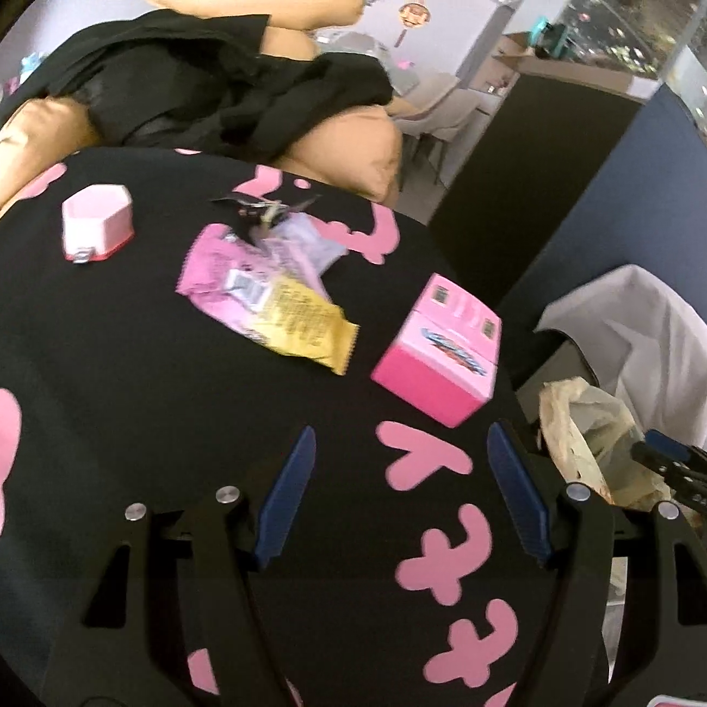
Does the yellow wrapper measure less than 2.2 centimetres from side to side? No.
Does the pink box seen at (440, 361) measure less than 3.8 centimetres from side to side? No.
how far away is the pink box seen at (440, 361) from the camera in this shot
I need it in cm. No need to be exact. About 21 centimetres.
